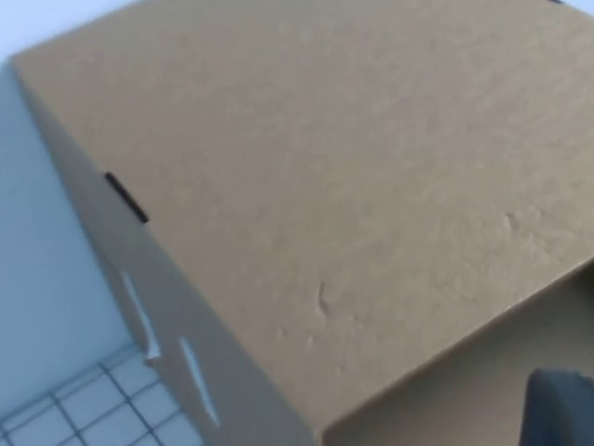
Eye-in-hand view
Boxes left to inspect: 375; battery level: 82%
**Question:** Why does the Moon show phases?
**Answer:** As it orbits Earth, we see differing amounts of its sunlit half.

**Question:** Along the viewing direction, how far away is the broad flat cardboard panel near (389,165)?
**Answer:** 0.395 m

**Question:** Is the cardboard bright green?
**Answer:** No, it's brown.

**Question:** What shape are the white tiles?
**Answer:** Square.

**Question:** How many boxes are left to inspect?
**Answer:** There are 375 boxes left to inspect.

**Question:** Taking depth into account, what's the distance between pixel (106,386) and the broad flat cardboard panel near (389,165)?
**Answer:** 0.401 m

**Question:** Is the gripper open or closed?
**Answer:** Can't tell; too little is visible.

